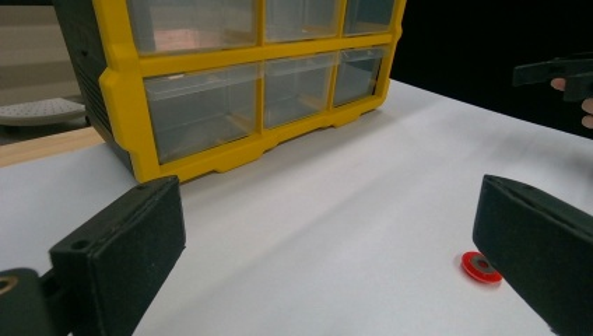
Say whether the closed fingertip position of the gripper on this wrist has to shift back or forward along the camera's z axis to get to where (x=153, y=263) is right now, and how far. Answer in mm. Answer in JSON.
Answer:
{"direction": "back", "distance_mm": 39}

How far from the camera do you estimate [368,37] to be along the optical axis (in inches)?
16.03

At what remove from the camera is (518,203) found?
0.074 m

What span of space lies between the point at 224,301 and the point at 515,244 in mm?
174

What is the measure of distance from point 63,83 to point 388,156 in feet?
3.978

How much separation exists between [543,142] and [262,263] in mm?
470

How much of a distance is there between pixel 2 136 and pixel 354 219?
6.293ft

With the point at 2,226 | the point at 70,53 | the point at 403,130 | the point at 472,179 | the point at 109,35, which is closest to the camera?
the point at 109,35

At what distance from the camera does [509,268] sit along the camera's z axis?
78 millimetres

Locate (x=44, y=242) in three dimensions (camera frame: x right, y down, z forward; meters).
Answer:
(-0.189, 0.056, 0.225)

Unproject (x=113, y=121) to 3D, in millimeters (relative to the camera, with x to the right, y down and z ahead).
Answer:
(-136, -35, 224)

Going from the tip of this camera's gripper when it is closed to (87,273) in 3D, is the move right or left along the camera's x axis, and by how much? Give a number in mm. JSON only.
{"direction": "left", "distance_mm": 47}

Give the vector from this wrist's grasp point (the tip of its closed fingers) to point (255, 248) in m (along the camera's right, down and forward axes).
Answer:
(-0.042, 0.056, 0.125)

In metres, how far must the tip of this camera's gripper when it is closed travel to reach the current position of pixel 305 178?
0.212

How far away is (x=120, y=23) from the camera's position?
19.9 cm

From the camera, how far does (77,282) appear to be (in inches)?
2.18

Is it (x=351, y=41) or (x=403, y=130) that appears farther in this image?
(x=403, y=130)

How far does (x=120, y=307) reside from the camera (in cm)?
6.2

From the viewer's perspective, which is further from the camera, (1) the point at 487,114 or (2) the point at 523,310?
(1) the point at 487,114

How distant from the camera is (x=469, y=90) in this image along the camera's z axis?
88.8 centimetres

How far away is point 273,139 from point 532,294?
0.989 feet

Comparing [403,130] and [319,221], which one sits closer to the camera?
[319,221]

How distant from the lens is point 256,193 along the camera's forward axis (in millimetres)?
296

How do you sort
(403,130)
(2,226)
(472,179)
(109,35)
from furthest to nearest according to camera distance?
(403,130) → (472,179) → (2,226) → (109,35)

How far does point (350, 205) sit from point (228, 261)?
5.02 inches

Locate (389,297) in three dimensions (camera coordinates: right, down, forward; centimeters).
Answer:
(6.5, 9.1, 21.2)

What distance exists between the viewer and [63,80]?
1073 mm
